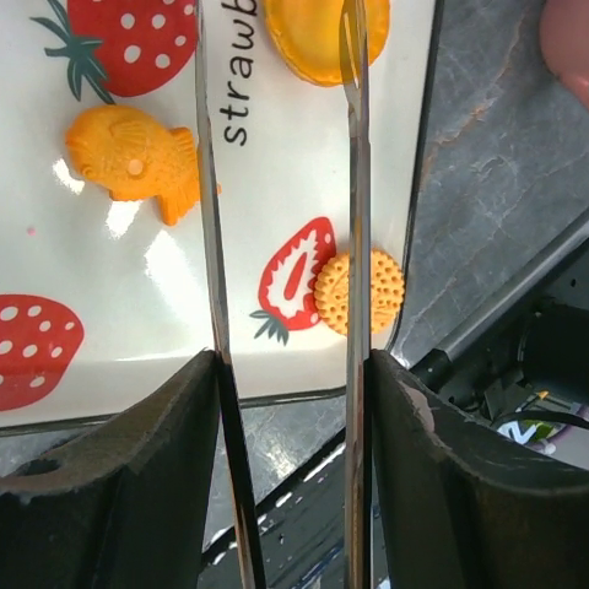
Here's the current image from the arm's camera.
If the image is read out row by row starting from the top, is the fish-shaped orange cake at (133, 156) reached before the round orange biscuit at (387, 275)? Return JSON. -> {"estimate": "yes"}
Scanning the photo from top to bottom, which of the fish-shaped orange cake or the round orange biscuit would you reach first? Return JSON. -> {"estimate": "the fish-shaped orange cake"}
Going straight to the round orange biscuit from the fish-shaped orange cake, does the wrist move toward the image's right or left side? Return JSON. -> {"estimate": "right"}
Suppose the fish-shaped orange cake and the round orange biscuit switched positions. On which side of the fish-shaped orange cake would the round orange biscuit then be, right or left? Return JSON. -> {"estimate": "left"}
